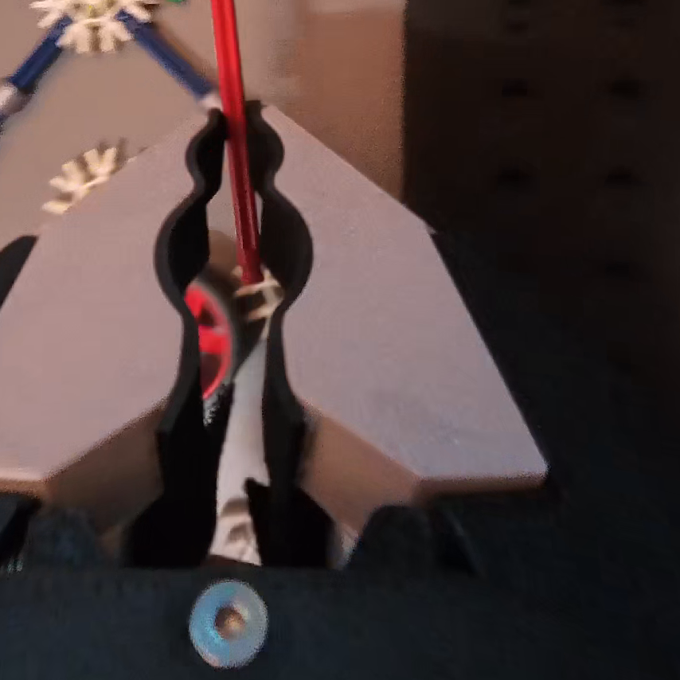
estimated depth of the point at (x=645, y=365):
0.169 m
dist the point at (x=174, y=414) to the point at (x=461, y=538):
0.030 m
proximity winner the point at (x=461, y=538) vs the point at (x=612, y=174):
the point at (x=461, y=538)
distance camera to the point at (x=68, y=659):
0.052 m
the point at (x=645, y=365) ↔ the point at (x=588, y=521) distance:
0.109 m
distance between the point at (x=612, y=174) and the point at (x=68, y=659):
0.148 m
